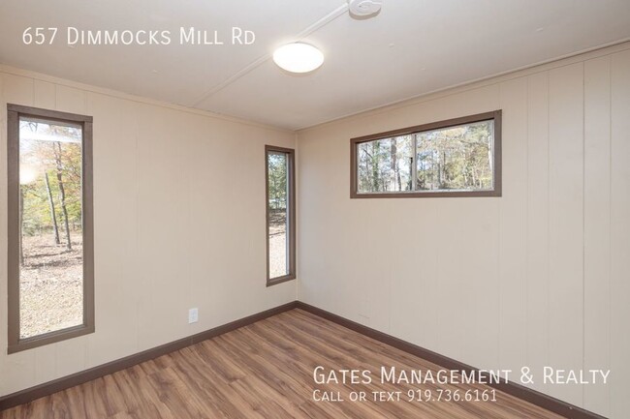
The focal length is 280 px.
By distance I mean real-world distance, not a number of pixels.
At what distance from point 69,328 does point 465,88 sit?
3.84 metres

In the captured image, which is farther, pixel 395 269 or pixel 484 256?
pixel 395 269

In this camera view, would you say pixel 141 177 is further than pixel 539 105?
Yes

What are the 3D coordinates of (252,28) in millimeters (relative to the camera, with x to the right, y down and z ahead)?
(-354, -1028, 1606)

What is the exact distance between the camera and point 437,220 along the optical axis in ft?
8.51

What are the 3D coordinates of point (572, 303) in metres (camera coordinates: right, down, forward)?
(1.77, 0.65, 1.95)

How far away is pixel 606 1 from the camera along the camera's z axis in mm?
1397

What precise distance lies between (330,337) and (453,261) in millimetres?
1552

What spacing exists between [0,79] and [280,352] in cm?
312

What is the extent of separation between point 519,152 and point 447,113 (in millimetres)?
670

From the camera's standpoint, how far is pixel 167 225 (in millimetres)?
2803

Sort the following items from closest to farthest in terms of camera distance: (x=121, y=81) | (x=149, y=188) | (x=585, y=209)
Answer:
(x=585, y=209) < (x=121, y=81) < (x=149, y=188)

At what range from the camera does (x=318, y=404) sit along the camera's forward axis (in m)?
2.11

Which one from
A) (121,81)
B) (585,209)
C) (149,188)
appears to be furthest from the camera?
(149,188)

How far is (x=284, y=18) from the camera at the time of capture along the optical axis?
1.52 metres

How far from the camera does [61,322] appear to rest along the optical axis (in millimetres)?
2301

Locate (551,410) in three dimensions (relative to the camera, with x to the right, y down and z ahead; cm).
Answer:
(168, 143, 200)

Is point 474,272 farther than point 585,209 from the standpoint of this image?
Yes

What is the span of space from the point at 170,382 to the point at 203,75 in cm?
250

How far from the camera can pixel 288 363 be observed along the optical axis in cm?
264

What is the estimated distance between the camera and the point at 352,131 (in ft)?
10.8

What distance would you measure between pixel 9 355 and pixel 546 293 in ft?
12.8

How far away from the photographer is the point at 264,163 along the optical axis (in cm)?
362
